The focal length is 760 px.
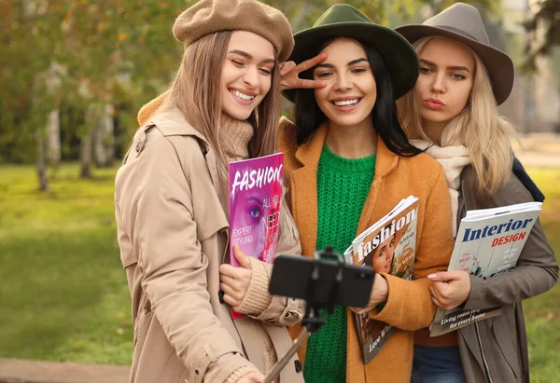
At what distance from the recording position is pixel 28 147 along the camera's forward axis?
10.2m

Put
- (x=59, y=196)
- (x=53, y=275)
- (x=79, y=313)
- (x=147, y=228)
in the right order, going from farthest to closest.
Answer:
(x=59, y=196) → (x=53, y=275) → (x=79, y=313) → (x=147, y=228)

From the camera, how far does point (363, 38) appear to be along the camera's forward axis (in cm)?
276

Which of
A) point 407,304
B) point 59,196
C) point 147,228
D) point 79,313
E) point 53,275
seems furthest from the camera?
point 59,196

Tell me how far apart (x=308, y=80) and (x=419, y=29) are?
515 millimetres

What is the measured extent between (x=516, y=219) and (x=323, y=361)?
843mm

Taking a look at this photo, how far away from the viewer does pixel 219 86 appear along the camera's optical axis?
7.64ft

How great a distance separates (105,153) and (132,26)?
17174mm

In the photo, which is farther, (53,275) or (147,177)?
(53,275)

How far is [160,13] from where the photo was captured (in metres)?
6.34

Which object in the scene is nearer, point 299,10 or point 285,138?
point 285,138

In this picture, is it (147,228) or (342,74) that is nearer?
(147,228)

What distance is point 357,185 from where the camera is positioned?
280 centimetres

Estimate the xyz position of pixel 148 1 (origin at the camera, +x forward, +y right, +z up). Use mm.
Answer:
(6523, -1122, 1629)

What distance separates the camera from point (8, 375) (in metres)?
4.66

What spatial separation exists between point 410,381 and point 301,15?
5.37 meters

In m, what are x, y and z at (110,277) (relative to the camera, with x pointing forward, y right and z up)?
(8.30, -1.84, -0.93)

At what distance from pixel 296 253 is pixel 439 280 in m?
0.51

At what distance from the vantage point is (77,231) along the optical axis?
37.0 ft

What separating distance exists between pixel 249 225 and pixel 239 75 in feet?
1.52

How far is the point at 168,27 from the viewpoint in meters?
6.51

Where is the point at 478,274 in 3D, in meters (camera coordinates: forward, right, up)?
(2.72, 0.71, -0.30)

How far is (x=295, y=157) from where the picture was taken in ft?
9.48
